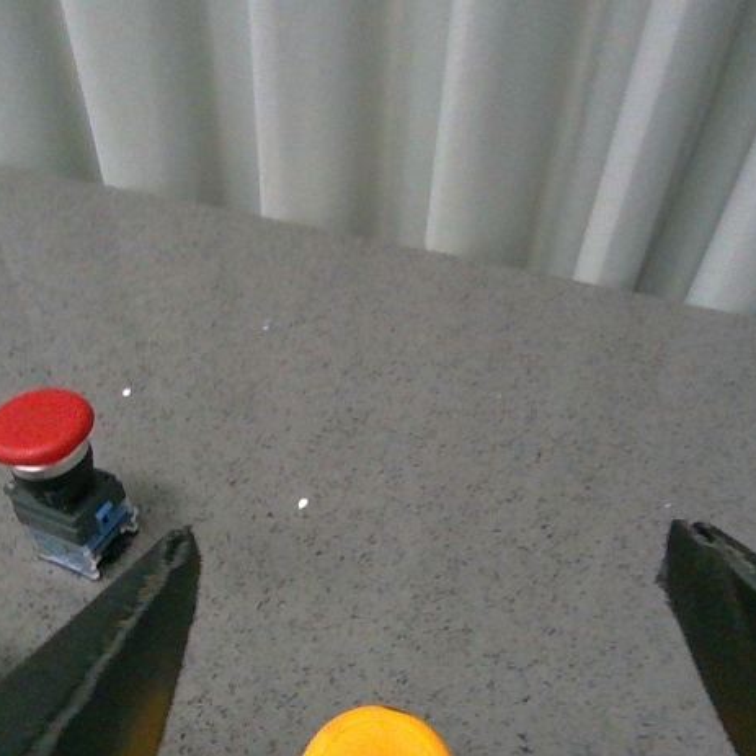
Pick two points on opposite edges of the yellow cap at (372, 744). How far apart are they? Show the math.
Actual size: about 3.4 cm
Edge pixels: (307, 744), (446, 744)
Size in the image = 446 - 307 = 139 px
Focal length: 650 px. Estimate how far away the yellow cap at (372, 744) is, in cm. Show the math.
Depth = focal length * actual size / size in the image = 650 * 3.4 / 139 = 15.9 cm
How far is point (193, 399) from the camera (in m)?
0.36
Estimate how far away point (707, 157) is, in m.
0.43
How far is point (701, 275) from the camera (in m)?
0.46
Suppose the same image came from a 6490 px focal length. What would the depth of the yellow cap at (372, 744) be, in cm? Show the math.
Depth = focal length * actual size / size in the image = 6490 * 3.4 / 139 = 158.7 cm
